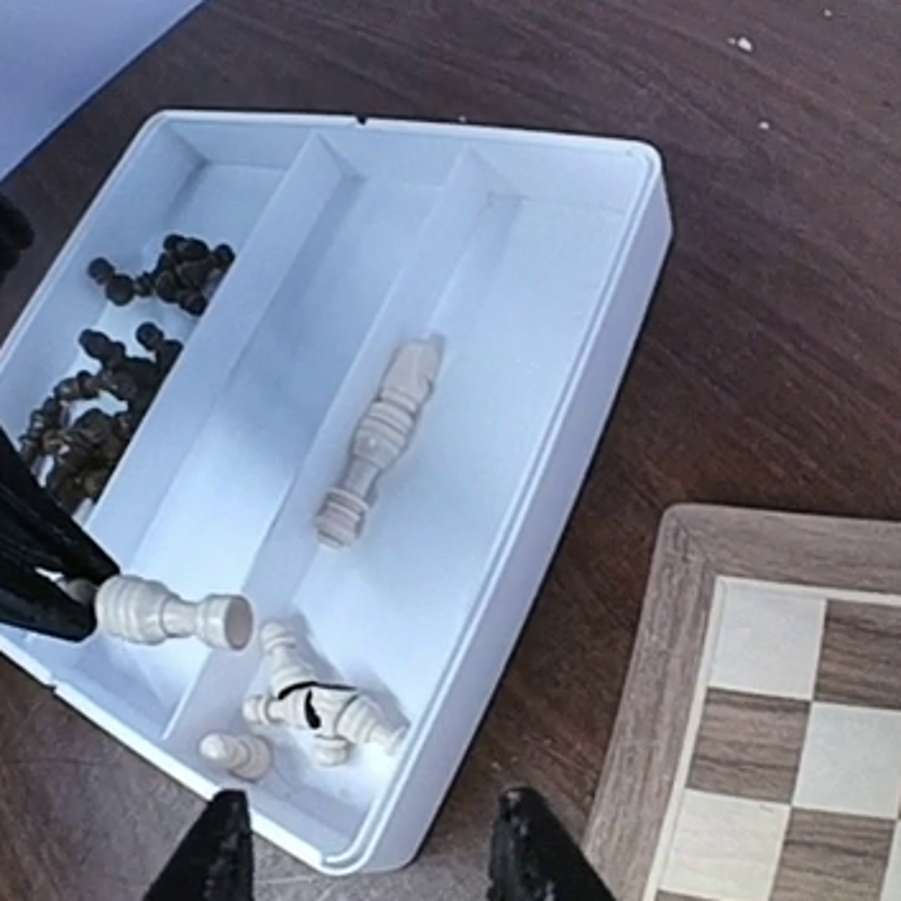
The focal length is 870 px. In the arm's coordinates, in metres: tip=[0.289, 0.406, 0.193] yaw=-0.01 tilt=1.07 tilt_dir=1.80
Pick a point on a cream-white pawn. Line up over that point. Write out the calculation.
Cream-white pawn: at (139, 613)
Spot straight below the gripper: (606, 853)
Offset right in the picture ≈ -0.084 m
Offset up in the picture ≈ 0.056 m
Picture right, in the arm's axes = (cos(yaw), sin(yaw)) = (cos(-0.01), sin(-0.01)) = (1.000, -0.010)
Picture up, in the arm's axes = (-sin(yaw), cos(yaw)) = (0.010, 1.000)
Move = offset right · picture right + offset up · picture up = -0.084 · (1.000, -0.010) + 0.056 · (0.010, 1.000) = (-0.083, 0.057) m
Goal = tip + move = (0.289, 0.406) + (-0.083, 0.057) = (0.206, 0.463) m
Length of the move = √((-0.083)² + 0.057²) = 0.101 m
Lined up to begin with (within 0.02 m)? 0.101 ≥ 0.02, so no
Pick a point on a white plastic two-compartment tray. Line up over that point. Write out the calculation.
White plastic two-compartment tray: at (384, 233)
Spot straight below the gripper: (606, 853)
Offset right in the picture ≈ -0.061 m
Offset up in the picture ≈ 0.259 m
Picture right, in the arm's axes = (cos(yaw), sin(yaw)) = (cos(-0.01), sin(-0.01)) = (1.000, -0.010)
Picture up, in the arm's axes = (-sin(yaw), cos(yaw)) = (0.010, 1.000)
Move = offset right · picture right + offset up · picture up = -0.061 · (1.000, -0.010) + 0.259 · (0.010, 1.000) = (-0.058, 0.260) m
Goal = tip + move = (0.289, 0.406) + (-0.058, 0.260) = (0.231, 0.666) m
Length of the move = √((-0.058)² + 0.260²) = 0.266 m
Lined up to begin with (within 0.02 m)? 0.266 ≥ 0.02, so no
